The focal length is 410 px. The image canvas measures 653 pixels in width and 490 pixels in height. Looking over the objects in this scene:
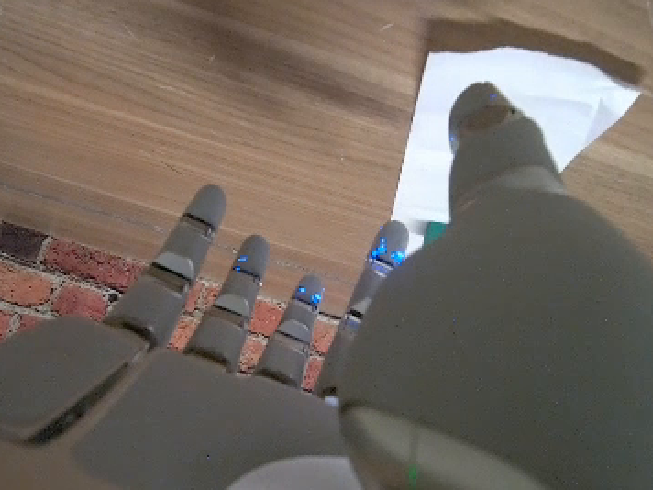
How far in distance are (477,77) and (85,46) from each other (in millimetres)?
199

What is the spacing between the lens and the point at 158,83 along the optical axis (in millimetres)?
234

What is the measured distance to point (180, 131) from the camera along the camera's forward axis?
0.276m

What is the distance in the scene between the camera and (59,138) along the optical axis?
331 millimetres

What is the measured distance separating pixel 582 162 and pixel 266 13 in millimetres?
166

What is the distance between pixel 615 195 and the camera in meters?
0.232

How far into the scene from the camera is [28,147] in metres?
0.365

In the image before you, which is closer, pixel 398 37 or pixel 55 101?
pixel 398 37

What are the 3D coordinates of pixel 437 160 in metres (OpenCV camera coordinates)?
(0.062, -0.043, 0.239)

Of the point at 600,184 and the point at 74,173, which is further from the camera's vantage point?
the point at 74,173

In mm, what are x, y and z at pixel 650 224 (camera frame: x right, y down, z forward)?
(189, -10, 251)

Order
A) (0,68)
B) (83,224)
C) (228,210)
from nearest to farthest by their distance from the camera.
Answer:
1. (0,68)
2. (228,210)
3. (83,224)

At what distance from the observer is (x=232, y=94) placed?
22.9 centimetres

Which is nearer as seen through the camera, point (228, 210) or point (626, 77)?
point (626, 77)

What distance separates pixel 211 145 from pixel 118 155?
4.17 inches

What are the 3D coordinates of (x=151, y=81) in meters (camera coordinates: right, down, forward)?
(-0.100, -0.085, 0.235)

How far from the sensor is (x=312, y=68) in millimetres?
198

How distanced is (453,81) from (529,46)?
0.030 metres

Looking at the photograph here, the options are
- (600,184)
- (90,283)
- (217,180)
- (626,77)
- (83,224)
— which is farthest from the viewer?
(90,283)

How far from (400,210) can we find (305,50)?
0.144 metres

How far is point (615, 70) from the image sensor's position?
165 mm

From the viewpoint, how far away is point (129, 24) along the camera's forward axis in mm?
198

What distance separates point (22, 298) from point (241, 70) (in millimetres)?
714
